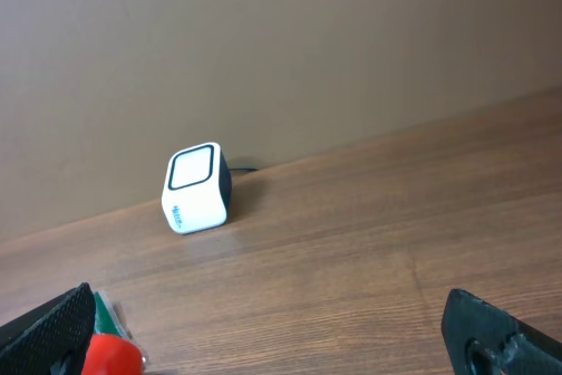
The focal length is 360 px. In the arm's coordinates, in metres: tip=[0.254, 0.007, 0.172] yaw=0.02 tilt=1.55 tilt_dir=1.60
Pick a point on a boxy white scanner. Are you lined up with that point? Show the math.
Boxy white scanner: pixel (199, 181)
Where the gripper would land if lowered vertically: below the image
Error right in the image ~ -0.147 m
Error up in the image ~ 0.387 m
Image right, in the arm's axes = (cos(yaw), sin(yaw)) = (cos(0.02), sin(0.02)) = (1.000, 0.020)
Image up, in the arm's axes = (-sin(yaw), cos(yaw)) = (-0.020, 1.000)
Move = error right * image right + error up * image up = -0.147 * (1.000, 0.020) + 0.387 * (-0.020, 1.000) = (-0.155, 0.384) m
New position = tip + move = (0.254, 0.007) + (-0.155, 0.384) = (0.099, 0.391) m
Distance to move = sqrt((-0.155)**2 + 0.384**2) = 0.414 m
Lined up (within 0.02 m)? 0.414 >= 0.02, so no
